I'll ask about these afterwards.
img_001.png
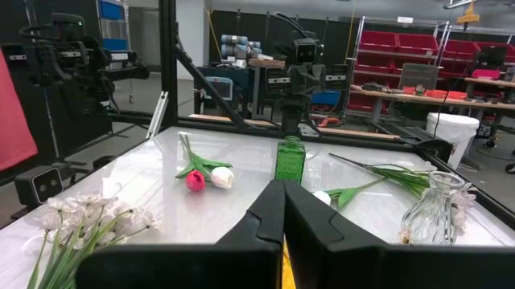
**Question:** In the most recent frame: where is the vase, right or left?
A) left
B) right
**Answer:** B

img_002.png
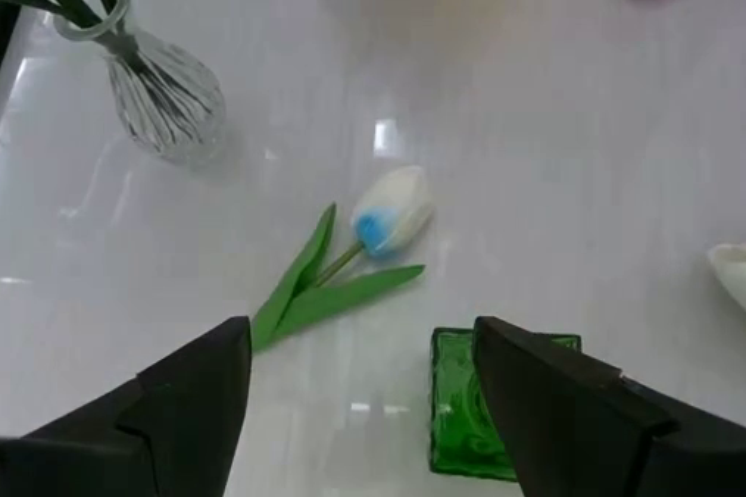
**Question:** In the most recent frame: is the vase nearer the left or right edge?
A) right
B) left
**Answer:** B

